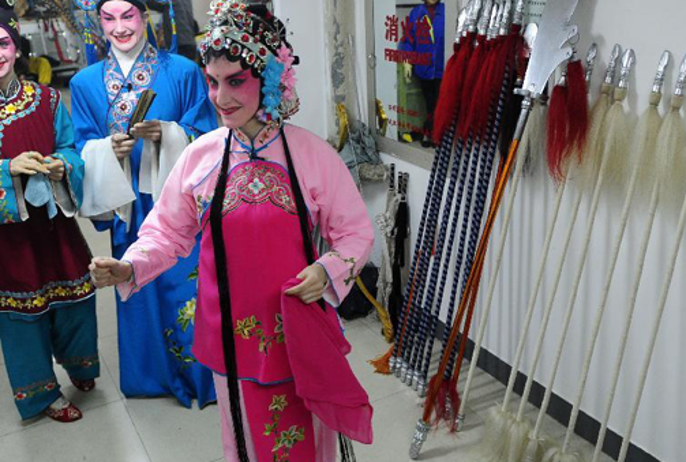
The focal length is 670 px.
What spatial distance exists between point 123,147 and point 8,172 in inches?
14.8

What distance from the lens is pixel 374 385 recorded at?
275 cm

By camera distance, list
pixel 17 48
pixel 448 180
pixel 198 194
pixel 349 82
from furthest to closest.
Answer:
pixel 349 82 > pixel 448 180 > pixel 17 48 > pixel 198 194

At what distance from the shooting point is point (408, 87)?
2927 millimetres

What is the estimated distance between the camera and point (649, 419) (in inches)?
83.6

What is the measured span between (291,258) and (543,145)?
1075 millimetres

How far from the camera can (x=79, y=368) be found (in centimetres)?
271

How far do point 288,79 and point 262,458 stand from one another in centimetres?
96

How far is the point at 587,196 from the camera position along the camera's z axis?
2.18 meters

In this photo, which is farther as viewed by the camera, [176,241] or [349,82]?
[349,82]

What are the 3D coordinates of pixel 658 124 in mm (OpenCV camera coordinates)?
(856, -289, 1858)

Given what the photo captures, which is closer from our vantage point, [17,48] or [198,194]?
[198,194]

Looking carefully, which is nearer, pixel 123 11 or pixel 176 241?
pixel 176 241

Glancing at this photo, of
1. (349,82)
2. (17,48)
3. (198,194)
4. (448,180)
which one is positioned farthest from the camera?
(349,82)

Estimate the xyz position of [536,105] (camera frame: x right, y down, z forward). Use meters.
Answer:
(0.62, -0.40, 2.16)

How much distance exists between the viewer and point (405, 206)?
3.05 m

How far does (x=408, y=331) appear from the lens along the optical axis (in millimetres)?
2700

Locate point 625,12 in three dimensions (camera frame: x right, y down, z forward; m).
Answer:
(0.80, -0.62, 1.92)

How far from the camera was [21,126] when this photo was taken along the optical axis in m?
2.25

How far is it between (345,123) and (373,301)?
0.87 m

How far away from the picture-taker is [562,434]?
95.1 inches

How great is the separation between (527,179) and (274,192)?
3.76 ft

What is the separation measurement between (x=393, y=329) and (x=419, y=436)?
842 millimetres
